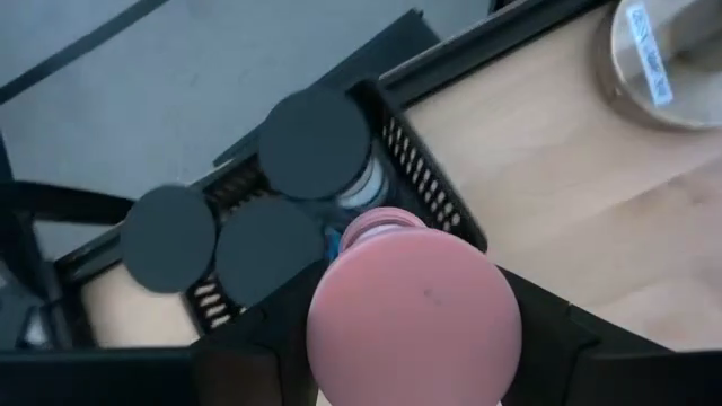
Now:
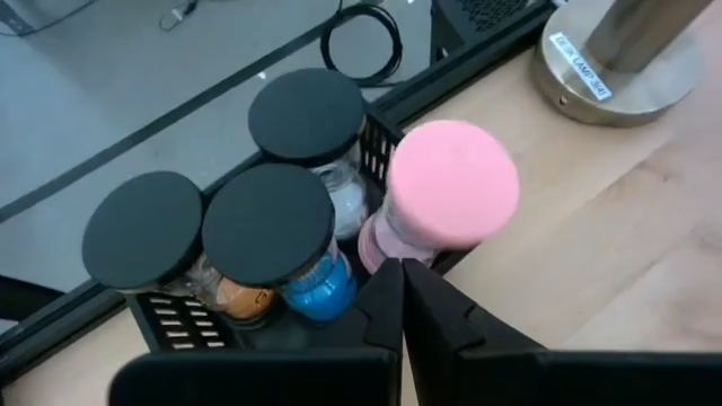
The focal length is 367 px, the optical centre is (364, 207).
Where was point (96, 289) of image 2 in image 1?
hidden
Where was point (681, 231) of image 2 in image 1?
[688, 258]
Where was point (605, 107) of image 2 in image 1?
[660, 114]
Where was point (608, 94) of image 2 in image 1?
[669, 97]
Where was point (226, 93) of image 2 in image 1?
out of view
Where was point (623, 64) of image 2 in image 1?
[703, 60]
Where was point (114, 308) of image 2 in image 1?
hidden
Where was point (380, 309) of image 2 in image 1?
on the gripper
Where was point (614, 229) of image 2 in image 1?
[619, 244]
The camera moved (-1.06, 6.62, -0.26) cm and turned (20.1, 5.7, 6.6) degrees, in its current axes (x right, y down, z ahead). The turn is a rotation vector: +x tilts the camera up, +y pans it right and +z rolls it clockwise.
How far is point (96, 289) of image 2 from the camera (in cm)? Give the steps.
Same point in image 1: hidden, so can't triangulate
Estimated depth: about 21.4 cm
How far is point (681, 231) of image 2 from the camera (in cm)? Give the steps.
Same point in image 1: (688, 258)
Lens distortion: small
With the camera's turn undone = (688, 258) rotated by (-20.1, -5.7, -6.6) degrees = (665, 353)
Disparity in y = 353 - 231 = 122 px
Pixels from centre = 353 - 207 = 146 px
Depth = (focal length * move down - pixels from centre * move ahead) / disparity = (367 * 6.62 - 146 * (-0.26)) / 122 = (2429.54 - (-37.96)) / 122 = 2467.5 / 122 = 20.2 cm
